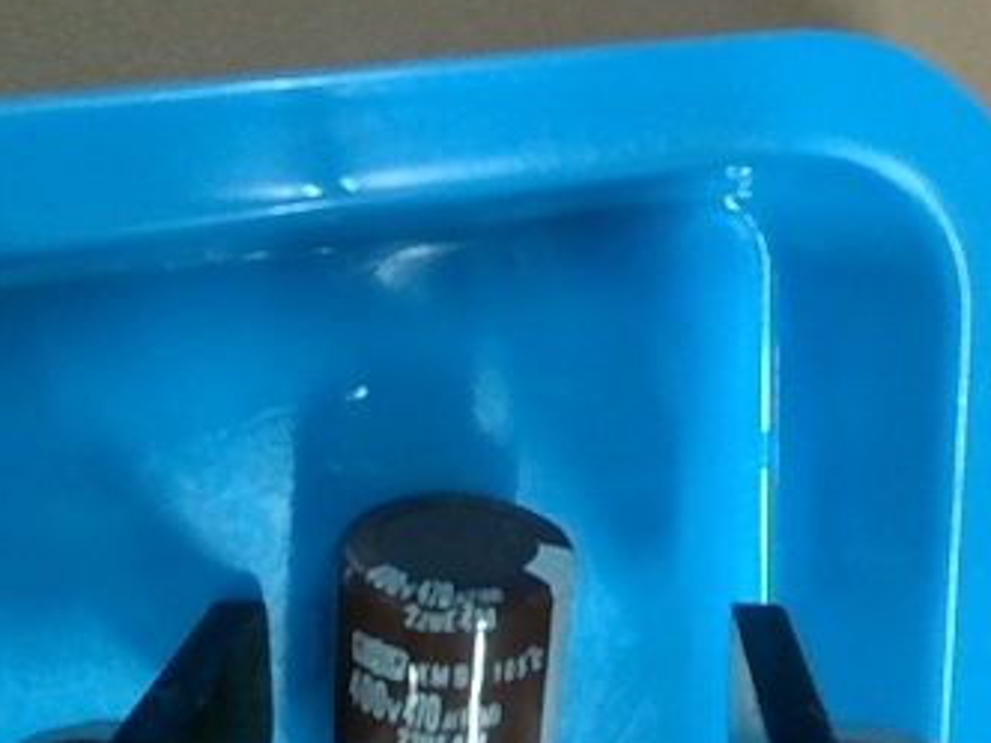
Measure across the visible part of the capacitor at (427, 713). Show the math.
Real span ~ 2.6 cm
Opposite edges: (336, 708), (554, 720)
Span in pixels = sqrt((554 - 336)**2 + (720 - 708)**2) = 218 px
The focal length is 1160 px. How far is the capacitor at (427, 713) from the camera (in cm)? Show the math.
Depth = focal length * real span / span in pixels = 1160 * 2.6 / 218 = 13.8 cm
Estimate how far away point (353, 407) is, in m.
0.150
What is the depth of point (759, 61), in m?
0.123
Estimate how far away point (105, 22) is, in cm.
13.0
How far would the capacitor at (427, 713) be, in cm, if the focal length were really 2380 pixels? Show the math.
Depth = focal length * real span / span in pixels = 2380 * 2.6 / 218 = 28.4 cm
